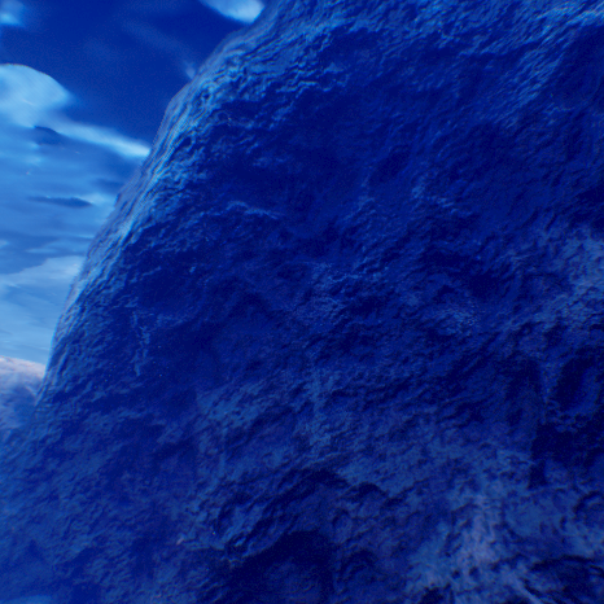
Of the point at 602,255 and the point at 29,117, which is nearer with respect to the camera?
the point at 602,255

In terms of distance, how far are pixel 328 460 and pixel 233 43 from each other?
585 cm

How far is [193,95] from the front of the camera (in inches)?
233

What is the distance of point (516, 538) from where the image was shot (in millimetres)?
3395

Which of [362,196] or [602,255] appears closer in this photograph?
[602,255]

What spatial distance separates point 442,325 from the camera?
4554 mm

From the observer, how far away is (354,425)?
173 inches

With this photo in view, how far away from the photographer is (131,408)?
5.46 meters

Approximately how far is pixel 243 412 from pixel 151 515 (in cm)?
177

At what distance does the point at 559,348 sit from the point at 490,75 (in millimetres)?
3210

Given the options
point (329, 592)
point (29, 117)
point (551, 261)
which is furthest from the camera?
point (29, 117)

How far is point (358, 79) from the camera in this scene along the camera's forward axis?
17.5 feet

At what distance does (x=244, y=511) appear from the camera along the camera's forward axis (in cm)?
428

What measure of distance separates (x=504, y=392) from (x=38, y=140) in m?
9.54

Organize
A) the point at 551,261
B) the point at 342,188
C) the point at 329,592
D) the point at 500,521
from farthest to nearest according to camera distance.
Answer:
the point at 342,188, the point at 551,261, the point at 329,592, the point at 500,521

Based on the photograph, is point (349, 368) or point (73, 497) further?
point (73, 497)

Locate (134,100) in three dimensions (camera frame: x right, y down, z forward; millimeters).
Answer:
(-3108, -3749, 7940)

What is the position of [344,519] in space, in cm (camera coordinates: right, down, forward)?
(42, 214, 403)

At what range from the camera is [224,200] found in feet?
18.0

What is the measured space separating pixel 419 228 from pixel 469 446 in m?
2.53

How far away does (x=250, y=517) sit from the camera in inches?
166

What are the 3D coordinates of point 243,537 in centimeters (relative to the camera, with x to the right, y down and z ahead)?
(-57, 233, 409)

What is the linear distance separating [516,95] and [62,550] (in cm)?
783
